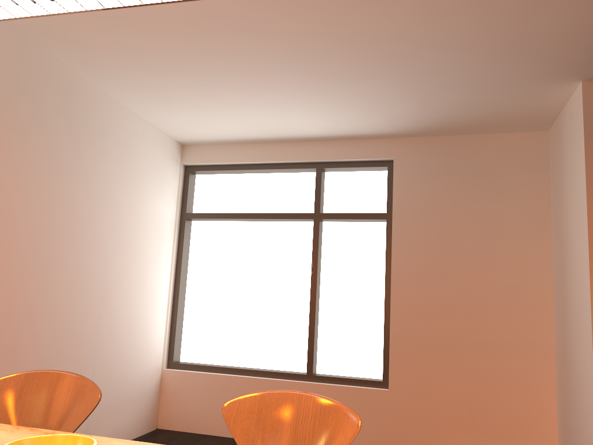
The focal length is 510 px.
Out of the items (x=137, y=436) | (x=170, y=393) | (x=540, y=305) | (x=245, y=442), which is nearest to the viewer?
(x=245, y=442)

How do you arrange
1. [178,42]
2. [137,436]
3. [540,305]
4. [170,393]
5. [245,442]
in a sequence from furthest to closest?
[170,393] > [137,436] > [540,305] > [178,42] > [245,442]

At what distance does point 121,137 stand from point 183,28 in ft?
5.34

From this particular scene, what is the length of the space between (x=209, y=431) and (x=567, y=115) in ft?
14.2

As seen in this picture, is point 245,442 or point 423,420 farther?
point 423,420

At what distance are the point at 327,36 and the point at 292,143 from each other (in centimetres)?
217

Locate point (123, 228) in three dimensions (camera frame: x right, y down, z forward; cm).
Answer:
(-155, 5, 460)

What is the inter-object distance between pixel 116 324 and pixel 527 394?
3603mm

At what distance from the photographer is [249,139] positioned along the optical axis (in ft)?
17.7

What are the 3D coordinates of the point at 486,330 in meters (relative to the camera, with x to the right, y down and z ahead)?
(1.68, 0.96, 4.56)

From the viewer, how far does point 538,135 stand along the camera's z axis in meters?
4.71

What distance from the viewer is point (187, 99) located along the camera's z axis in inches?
173

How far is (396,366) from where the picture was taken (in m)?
4.72

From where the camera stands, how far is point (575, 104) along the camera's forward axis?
383 centimetres

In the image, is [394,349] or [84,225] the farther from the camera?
[394,349]

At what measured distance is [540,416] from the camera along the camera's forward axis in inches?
170

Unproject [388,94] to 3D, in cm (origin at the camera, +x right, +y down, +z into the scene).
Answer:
(74, -102, 409)

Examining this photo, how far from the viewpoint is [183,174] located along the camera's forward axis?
18.8 ft

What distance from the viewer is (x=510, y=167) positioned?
473 cm

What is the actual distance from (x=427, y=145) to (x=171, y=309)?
3.14 m

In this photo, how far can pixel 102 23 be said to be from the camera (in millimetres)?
3246

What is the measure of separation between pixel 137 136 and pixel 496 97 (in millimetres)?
3160
